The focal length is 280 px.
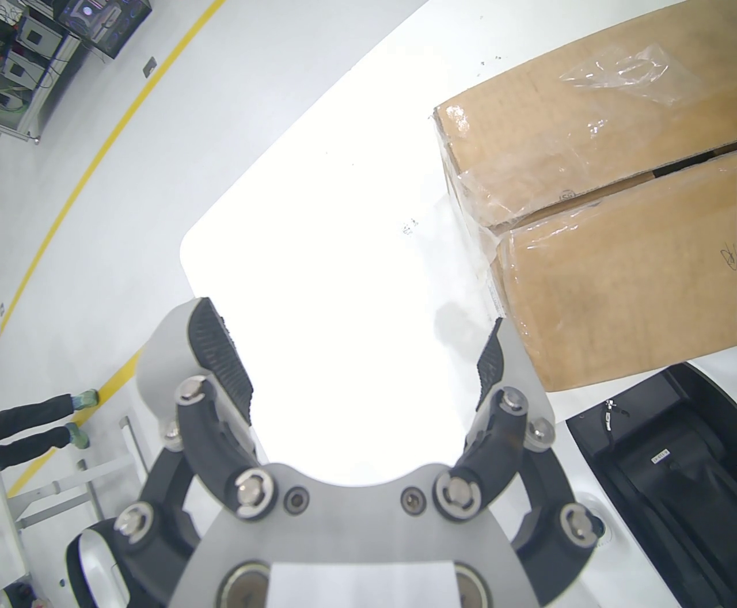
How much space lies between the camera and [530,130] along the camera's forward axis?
0.641 ft

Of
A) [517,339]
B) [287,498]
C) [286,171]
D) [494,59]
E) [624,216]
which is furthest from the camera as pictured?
[286,171]

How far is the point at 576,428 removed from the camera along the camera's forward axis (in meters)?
0.61

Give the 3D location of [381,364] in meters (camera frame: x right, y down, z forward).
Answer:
(0.033, 0.086, 0.405)

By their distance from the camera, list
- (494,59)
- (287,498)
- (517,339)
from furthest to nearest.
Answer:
(494,59) > (517,339) > (287,498)

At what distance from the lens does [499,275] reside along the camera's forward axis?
192mm

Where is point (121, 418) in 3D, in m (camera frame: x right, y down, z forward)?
(-1.389, 0.663, 1.525)

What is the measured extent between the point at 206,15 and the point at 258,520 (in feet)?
7.86

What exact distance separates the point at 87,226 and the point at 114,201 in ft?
1.11

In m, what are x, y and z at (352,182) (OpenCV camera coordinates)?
(-0.010, -0.193, 0.427)

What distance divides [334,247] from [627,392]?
70.9 centimetres

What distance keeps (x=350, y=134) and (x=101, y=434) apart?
7.577ft

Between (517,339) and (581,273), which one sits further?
(581,273)

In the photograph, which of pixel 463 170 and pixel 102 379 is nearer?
pixel 463 170

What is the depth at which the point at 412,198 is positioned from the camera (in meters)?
0.40

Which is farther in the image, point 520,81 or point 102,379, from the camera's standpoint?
point 102,379

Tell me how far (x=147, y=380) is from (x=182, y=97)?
2.06 m

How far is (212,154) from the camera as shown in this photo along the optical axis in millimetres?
1371

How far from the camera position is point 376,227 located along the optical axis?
412mm

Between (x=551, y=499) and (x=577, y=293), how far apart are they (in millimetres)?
151

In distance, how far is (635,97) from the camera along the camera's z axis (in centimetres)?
16.8

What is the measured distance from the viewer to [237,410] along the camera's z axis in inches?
3.75

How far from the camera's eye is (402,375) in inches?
15.50
